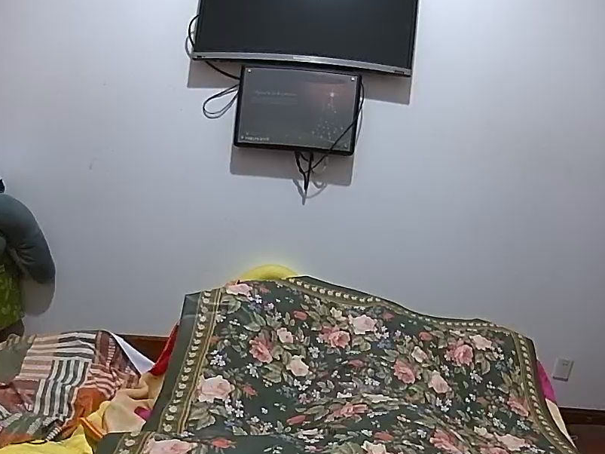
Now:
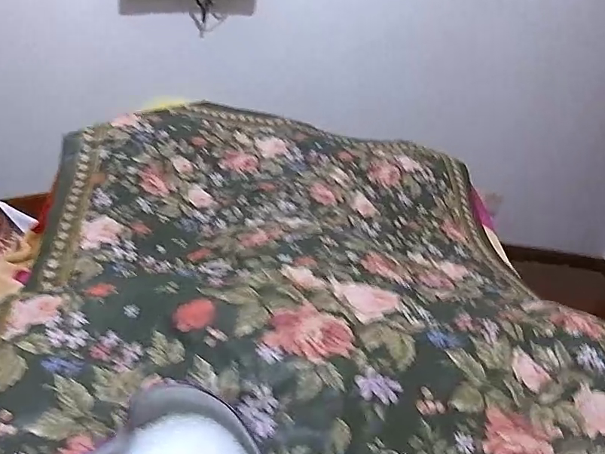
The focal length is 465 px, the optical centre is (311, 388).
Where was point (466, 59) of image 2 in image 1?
[540, 228]
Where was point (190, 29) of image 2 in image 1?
[293, 194]
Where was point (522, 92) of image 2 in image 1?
[591, 257]
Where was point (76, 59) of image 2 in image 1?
[190, 210]
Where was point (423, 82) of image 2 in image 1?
[501, 253]
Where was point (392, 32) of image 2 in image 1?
[473, 204]
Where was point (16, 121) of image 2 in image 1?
[132, 259]
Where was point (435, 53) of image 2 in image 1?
[511, 224]
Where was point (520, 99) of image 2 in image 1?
[590, 265]
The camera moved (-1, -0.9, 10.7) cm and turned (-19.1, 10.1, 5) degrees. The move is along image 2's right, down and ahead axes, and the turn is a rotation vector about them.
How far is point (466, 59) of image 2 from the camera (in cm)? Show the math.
In image 1: (540, 228)
Lens distortion: too large to triangulate
Depth ≈ 126.4 cm
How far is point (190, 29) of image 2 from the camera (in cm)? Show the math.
In image 1: (293, 194)
Lens distortion: too large to triangulate
Depth ≈ 105.7 cm
